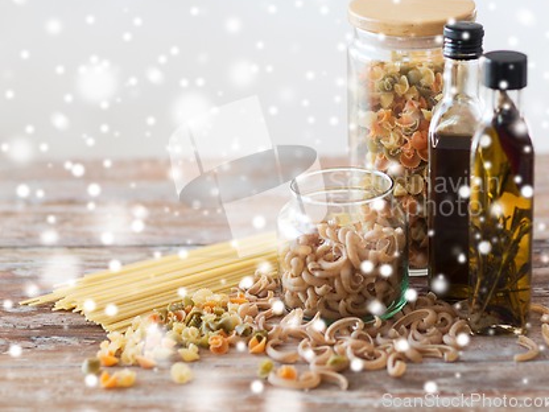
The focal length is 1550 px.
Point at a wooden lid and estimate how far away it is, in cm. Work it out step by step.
Location: (409, 11)
Edges: (349, 15), (474, 8)
Size in pixels = √((474 − 349)² + (15 − 8)²) = 125 px
Physical size ≈ 11.2 cm
Distance from the camera = focal length × physical size ÷ size in pixels = 1550 × 11.2 ÷ 125 = 138.9 cm
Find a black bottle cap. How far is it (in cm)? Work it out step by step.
Location: (504, 70)
Edges: (482, 68), (525, 71)
Size in pixels = √((525 − 482)² + (71 − 68)²) = 43 px
Physical size ≈ 3.5 cm
Distance from the camera = focal length × physical size ÷ size in pixels = 1550 × 3.5 ÷ 43 = 126.2 cm
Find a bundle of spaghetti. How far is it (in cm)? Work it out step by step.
Location: (161, 281)
Edges: (21, 303), (275, 252)
Size in pixels = √((275 − 21)² + (303 − 252)²) = 259 px
Physical size ≈ 23.8 cm
Distance from the camera = focal length × physical size ÷ size in pixels = 1550 × 23.8 ÷ 259 = 142.4 cm
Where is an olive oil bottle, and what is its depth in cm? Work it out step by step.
Location: (500, 204)
Edges: (498, 333), (503, 50)
Size in pixels = √((503 − 498)² + (333 − 50)²) = 283 px
Physical size ≈ 23.4 cm
Distance from the camera = focal length × physical size ÷ size in pixels = 1550 × 23.4 ÷ 283 = 128.2 cm
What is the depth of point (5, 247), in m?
1.53
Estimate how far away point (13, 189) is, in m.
1.69
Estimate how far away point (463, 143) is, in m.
1.34
